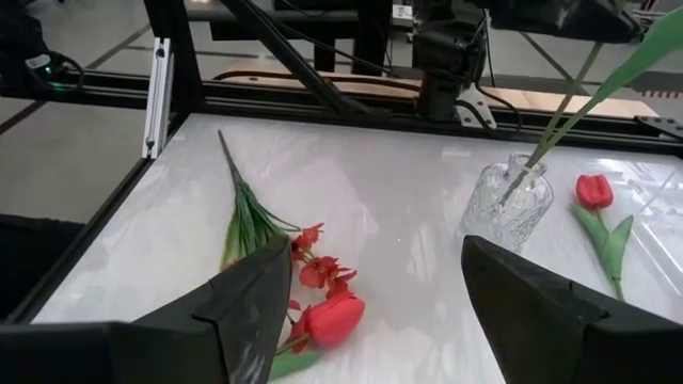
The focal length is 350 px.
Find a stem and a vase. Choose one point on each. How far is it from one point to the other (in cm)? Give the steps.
Stem: at (304, 336), depth: about 25.6 cm
Vase: at (510, 198), depth: about 29.7 cm
Difference across the image: about 20.0 cm
Depth difference = 29.7 - 25.6 = 4.1 cm
Total distance = sqrt(difference across the image^2 + depth difference^2) = sqrt(20.0^2 + 4.1^2) = 20.4 cm
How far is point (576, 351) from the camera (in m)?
0.060
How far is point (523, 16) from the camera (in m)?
0.245
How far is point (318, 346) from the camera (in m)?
0.263
